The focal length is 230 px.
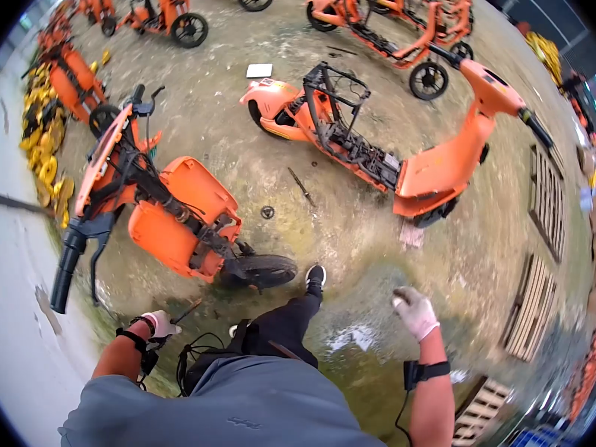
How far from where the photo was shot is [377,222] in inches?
54.00

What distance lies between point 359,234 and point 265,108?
893 mm

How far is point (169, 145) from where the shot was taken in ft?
4.448

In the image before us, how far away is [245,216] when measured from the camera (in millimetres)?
1334

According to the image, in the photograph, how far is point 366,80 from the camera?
150.2 centimetres

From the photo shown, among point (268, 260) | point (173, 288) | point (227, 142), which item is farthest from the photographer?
point (227, 142)

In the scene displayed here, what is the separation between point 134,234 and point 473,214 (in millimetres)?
2007

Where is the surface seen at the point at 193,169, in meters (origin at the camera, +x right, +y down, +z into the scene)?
(-0.277, -0.145, 0.552)

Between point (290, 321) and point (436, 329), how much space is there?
0.457 m

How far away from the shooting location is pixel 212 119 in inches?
54.19

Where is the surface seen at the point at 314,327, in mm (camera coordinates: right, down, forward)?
(98, 619, 1268)

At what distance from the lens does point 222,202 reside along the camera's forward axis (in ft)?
2.335

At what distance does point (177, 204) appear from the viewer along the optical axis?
53.3cm

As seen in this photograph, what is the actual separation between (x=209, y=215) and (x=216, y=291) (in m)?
0.712

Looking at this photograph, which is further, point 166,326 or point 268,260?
point 268,260

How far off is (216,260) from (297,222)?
25.55 inches

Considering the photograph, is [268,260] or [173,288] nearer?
[268,260]

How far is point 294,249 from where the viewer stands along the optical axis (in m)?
1.308

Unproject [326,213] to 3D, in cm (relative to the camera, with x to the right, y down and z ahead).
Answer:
(16.7, -5.8, 134.3)

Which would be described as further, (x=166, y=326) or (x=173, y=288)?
(x=173, y=288)

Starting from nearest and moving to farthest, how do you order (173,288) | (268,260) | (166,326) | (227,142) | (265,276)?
(166,326) < (268,260) < (265,276) < (173,288) < (227,142)

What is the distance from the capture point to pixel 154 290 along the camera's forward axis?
4.002 feet

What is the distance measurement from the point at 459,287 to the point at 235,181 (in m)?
1.712
